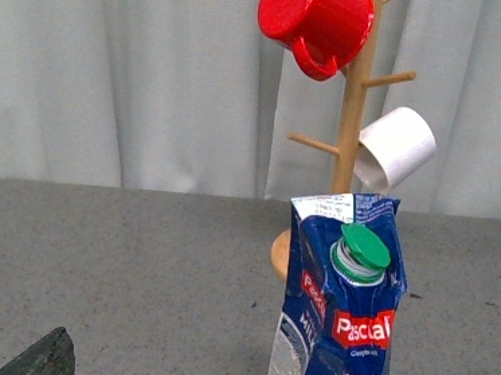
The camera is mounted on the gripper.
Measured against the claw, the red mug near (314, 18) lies right.
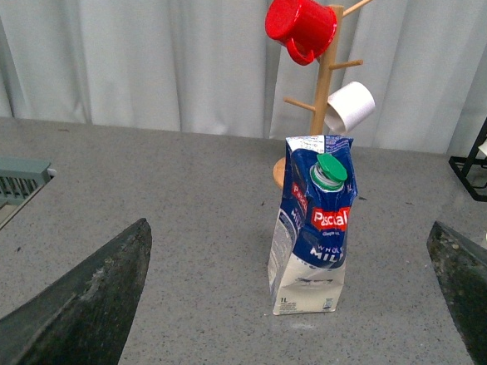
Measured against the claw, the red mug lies right.
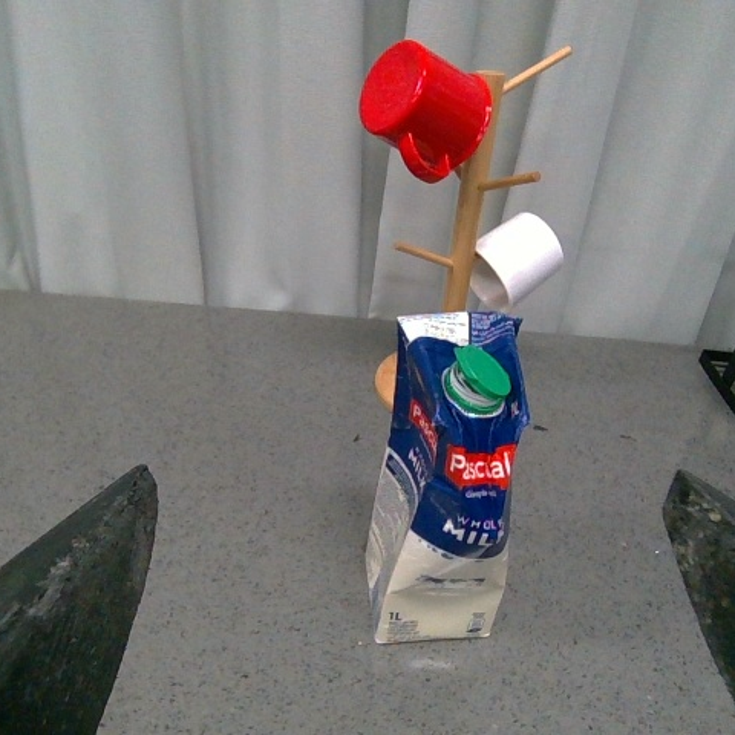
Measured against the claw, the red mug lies right.
